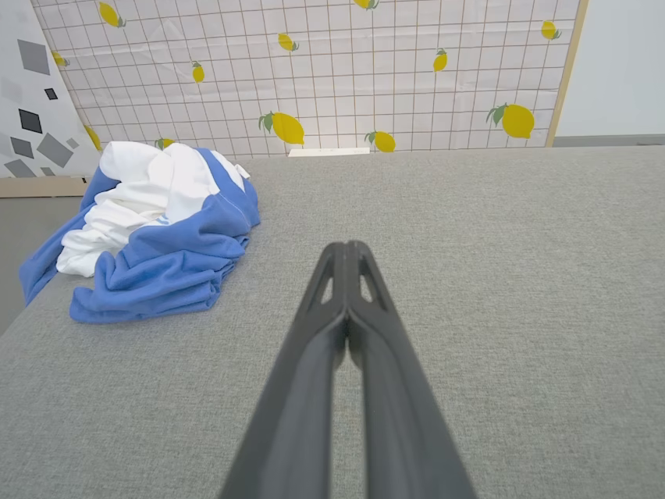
> Estimate how far from the lens the surface at column 622, row 121 is. In inches, please.
41.7 inches
> Give the depth of the surface at column 457, row 88 relative to the camera. In inches, please.
34.8 inches
> For the log: distance between the surface at column 457, row 88 and the surface at column 560, row 219? In inches, please.
25.8 inches
> distance from the surface at column 622, row 121 to the surface at column 351, row 147? In inches, please.
31.4 inches
> What's the 3D distance the surface at column 120, row 463 to the surface at column 170, row 354? In inches, please.
2.8 inches
> The surface at column 170, row 354 is less than 5.5 inches from camera, true?
no
> Range to the surface at column 645, row 51? In inches, please.
36.7 inches
